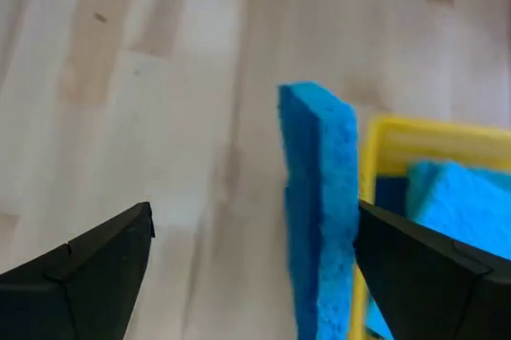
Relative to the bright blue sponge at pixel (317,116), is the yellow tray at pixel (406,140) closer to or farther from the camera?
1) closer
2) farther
2) farther

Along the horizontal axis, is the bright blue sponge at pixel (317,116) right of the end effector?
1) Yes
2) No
1) Yes

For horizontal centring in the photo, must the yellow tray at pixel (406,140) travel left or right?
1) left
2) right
1) left

